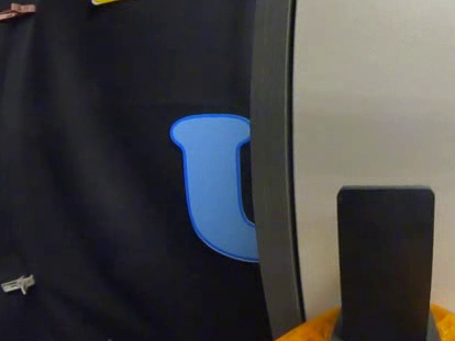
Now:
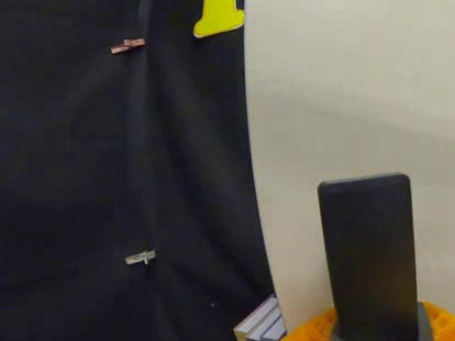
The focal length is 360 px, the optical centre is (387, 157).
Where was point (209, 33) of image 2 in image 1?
[110, 0]
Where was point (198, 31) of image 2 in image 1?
out of view
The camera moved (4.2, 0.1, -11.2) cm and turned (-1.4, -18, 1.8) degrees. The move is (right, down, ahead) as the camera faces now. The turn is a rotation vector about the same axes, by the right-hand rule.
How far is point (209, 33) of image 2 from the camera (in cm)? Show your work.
In image 1: (110, 0)
Lens distortion: too large to triangulate
Depth: about 68.2 cm
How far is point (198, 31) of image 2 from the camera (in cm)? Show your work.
In image 1: out of view, so can't triangulate
Depth: about 68.2 cm
